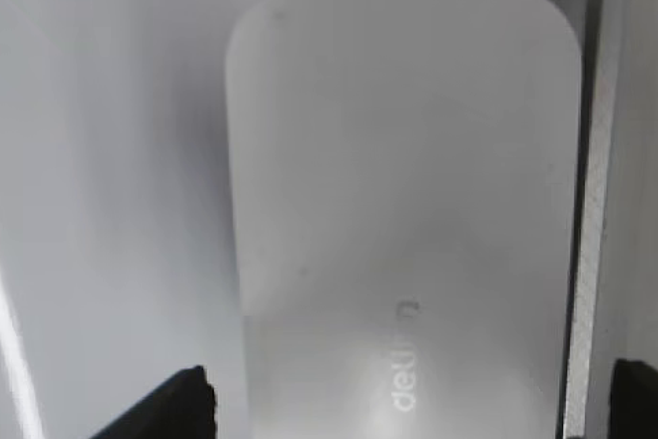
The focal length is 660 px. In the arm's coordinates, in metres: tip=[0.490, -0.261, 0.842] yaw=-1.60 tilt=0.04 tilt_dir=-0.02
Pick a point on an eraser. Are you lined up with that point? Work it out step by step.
Eraser: at (406, 240)
Where the gripper would land: (408, 374)
Offset right in the picture ≈ -0.001 m
Offset up in the picture ≈ 0.027 m
Picture right, in the arm's axes = (cos(yaw), sin(yaw)) = (cos(-1.60), sin(-1.60)) = (-0.029, -1.000)
Picture up, in the arm's axes = (-sin(yaw), cos(yaw)) = (1.000, -0.029)
Move = offset right · picture right + offset up · picture up = -0.001 · (-0.029, -1.000) + 0.027 · (1.000, -0.029) = (0.027, 0.000) m
Goal = tip + move = (0.490, -0.261) + (0.027, 0.000) = (0.517, -0.261) m
Distance to move = √(0.027² + 0.000²) = 0.027 m
Lined up (within 0.02 m)? 0.027 ≥ 0.02, so no
